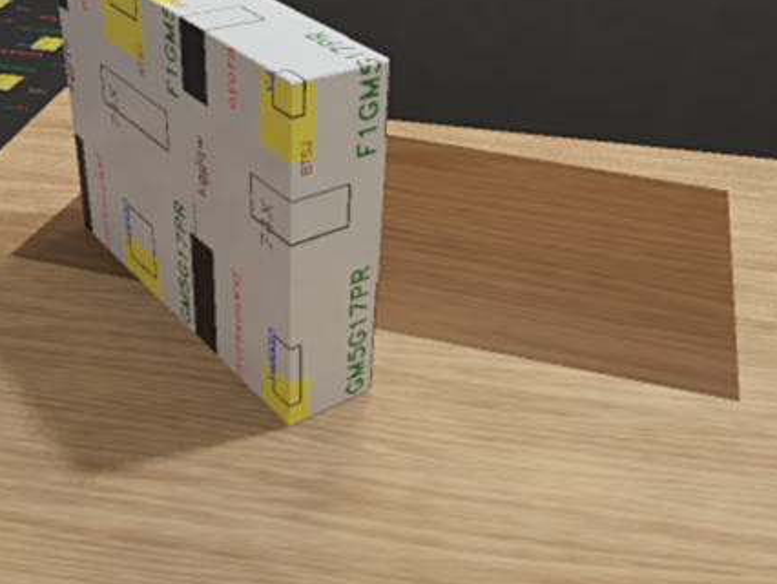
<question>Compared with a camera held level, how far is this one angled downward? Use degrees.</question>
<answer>34</answer>
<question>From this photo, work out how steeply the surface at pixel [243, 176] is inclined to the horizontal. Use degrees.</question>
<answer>90</answer>
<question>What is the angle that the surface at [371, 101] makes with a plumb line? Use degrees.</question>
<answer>0</answer>
